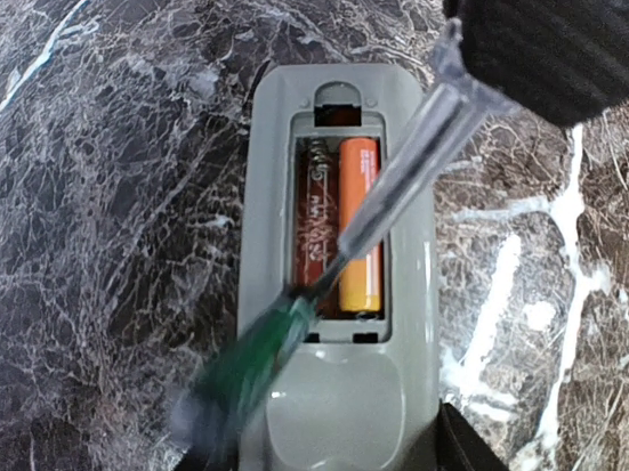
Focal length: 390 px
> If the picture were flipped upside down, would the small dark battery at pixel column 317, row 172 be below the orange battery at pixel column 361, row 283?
yes
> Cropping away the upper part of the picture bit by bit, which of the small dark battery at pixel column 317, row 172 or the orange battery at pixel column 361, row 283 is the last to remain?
the orange battery
